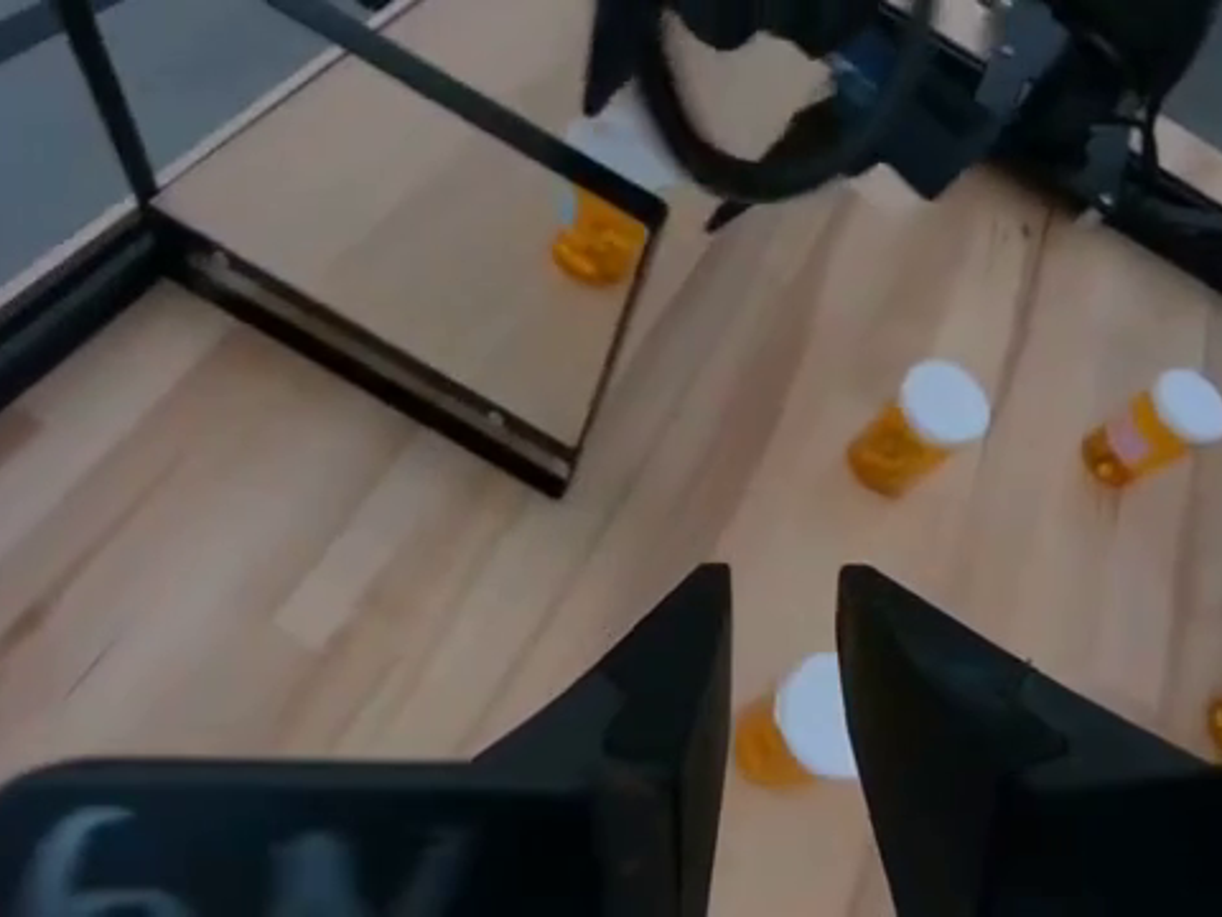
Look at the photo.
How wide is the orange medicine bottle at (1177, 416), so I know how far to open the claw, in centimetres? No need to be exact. 4 cm
